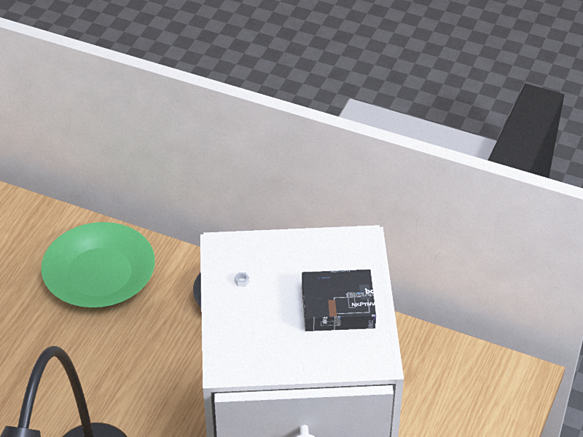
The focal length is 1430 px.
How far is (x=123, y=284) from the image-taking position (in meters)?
2.259

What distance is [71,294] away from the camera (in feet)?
7.335

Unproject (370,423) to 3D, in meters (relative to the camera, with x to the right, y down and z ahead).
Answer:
(0.093, 0.241, 1.676)

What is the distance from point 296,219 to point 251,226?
0.310 feet

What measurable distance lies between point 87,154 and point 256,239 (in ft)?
2.127

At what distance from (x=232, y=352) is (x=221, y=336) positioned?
2.8 cm

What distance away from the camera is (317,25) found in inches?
164.58

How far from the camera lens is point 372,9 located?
423.1cm

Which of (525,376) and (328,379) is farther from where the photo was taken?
(525,376)

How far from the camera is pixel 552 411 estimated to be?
7.577ft

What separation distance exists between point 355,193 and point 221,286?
0.466 m

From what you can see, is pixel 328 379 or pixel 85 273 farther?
pixel 85 273

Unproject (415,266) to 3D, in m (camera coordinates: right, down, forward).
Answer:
(0.192, 0.075, 2.203)

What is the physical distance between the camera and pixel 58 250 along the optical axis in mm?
2291

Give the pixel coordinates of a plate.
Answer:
[98,264]

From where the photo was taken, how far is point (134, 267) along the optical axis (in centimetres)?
228.0

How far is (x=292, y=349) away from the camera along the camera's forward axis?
1665 millimetres

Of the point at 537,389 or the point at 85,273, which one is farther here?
the point at 85,273
